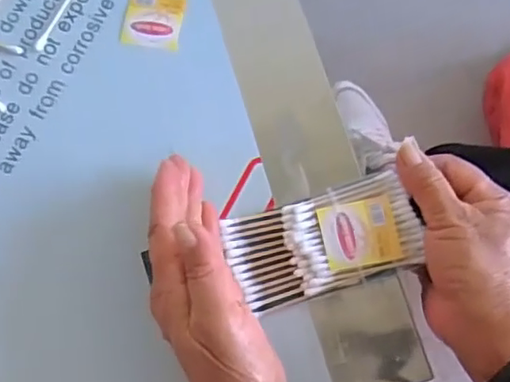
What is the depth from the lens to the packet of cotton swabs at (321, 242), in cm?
37.6
